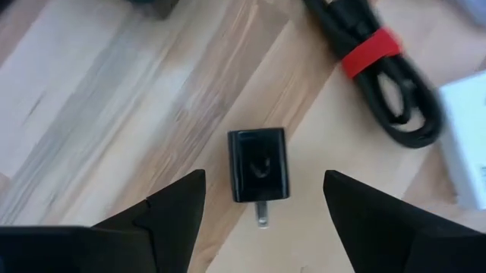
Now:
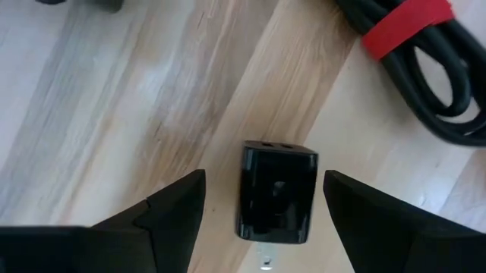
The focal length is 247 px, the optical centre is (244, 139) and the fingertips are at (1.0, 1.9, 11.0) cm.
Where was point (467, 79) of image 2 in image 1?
[410, 95]
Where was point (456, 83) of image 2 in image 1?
[403, 97]
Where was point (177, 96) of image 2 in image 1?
[197, 89]
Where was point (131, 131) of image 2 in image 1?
[157, 111]
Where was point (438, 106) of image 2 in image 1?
[393, 115]
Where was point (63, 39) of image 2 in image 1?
[116, 37]
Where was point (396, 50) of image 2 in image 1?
[363, 71]
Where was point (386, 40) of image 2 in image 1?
[356, 64]
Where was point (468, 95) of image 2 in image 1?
[411, 107]
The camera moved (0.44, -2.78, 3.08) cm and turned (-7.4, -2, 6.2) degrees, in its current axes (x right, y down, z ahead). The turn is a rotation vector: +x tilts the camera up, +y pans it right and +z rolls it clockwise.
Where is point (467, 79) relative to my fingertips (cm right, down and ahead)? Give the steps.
In image 1: (410, 95)
Lens distortion: small
With the camera's turn undone = (410, 95) rotated by (7.4, 2, -6.2) degrees = (422, 40)
Shift in x = 422 - 467 = -45 px
Pixels from centre = 422 - 244 = 178 px
Depth = (focal length * move right - pixels from centre * move ahead) / shift = (247 * 0.44 - 178 * 3.08) / (-45) = (108.68 - 548.24) / (-45) = -439.56 / (-45) = 9.8 cm
Right of the camera = (x - centre x) * depth / focal length = (467 - 244) * 9.8 / 247 = 8.8 cm
Down from the camera = (y - centre y) * depth / focal length = (79 - 139) * 9.8 / 247 = -2.4 cm
Offset = (right, down, depth) - fingertips = (8.8, -2.4, 9.8) - (1.0, 1.9, 11.0) = (7.8, -4.3, -1.2) cm
Would the fingertips close on that exact spot? no
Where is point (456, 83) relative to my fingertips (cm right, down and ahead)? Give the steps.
In image 1: (403, 97)
Lens distortion: small
With the camera's turn undone = (403, 97) rotated by (7.4, 2, -6.2) degrees = (414, 43)
Shift in x = 414 - 456 = -42 px
Pixels from centre = 414 - 244 = 170 px
Depth = (focal length * move right - pixels from centre * move ahead) / shift = (247 * 0.44 - 170 * 3.08) / (-42) = (108.68 - 523.6) / (-42) = -414.92 / (-42) = 9.9 cm
Right of the camera = (x - centre x) * depth / focal length = (456 - 244) * 9.9 / 247 = 8.5 cm
Down from the camera = (y - centre y) * depth / focal length = (83 - 139) * 9.9 / 247 = -2.2 cm
Offset = (right, down, depth) - fingertips = (8.5, -2.2, 9.9) - (1.0, 1.9, 11.0) = (7.5, -4.1, -1.1) cm
Would the fingertips close on that exact spot? no
